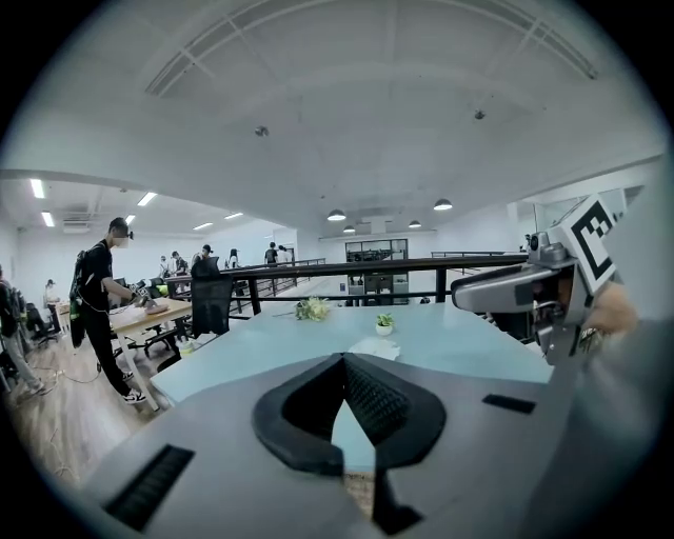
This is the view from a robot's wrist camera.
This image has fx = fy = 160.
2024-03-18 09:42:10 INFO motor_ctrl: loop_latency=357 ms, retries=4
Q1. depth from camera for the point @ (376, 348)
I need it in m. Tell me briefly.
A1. Somewhere near 0.44m.

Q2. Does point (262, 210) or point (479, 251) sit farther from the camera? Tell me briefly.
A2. Point (479, 251) is further away.

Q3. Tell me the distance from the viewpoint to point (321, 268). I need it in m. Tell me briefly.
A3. About 1.05m from the camera.

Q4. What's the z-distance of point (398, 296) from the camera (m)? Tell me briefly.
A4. Approximately 1.02m.

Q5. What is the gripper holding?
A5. Nothing

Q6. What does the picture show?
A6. A fisheye view over a gripper's black fingers shows a pale blue table with small plants, another gripper device with a square marker on the right, and people working in a bright white room.

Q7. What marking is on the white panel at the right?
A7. It has a black-and-white square marker pattern, like a printed tag.

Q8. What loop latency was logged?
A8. 357 ms

